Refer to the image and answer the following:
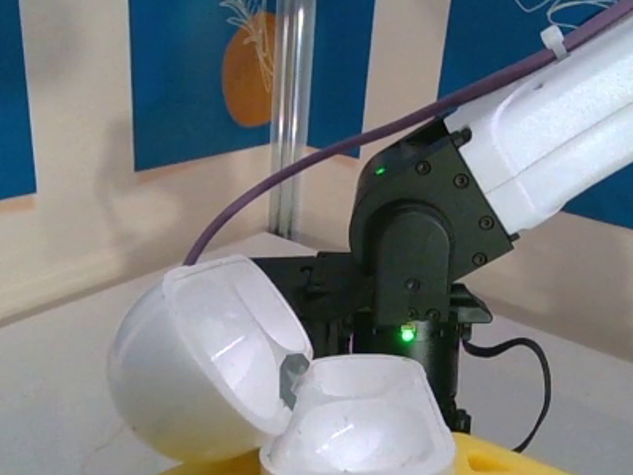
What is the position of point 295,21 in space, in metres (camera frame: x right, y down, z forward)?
(-0.029, -0.310, 0.892)

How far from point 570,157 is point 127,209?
614 millimetres

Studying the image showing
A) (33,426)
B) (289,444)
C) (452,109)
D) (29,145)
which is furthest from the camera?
(29,145)

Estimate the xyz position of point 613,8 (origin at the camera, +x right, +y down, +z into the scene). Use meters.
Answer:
(0.131, -0.101, 0.265)

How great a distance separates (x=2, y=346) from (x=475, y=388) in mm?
465

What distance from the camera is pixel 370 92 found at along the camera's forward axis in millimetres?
872

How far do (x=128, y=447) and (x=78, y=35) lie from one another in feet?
1.39

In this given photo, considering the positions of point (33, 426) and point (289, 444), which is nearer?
point (289, 444)

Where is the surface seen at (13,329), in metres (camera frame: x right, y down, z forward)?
(-0.311, 0.094, 0.653)

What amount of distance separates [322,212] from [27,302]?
44.5cm

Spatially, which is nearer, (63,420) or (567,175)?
(567,175)

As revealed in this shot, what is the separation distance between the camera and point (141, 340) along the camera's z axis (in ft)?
0.21

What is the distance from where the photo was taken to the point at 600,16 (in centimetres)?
26.5

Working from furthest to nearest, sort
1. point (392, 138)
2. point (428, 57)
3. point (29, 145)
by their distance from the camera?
1. point (392, 138)
2. point (428, 57)
3. point (29, 145)

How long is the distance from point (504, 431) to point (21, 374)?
441 mm

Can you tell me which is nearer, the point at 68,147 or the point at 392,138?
the point at 68,147

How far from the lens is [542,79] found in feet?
0.86

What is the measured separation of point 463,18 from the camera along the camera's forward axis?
76.5 cm

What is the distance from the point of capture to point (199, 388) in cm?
6.2

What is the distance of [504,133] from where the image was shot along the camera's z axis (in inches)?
10.14

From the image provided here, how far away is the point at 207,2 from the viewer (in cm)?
78.5

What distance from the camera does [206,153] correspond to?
85.5 cm

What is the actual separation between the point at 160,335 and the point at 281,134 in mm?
906
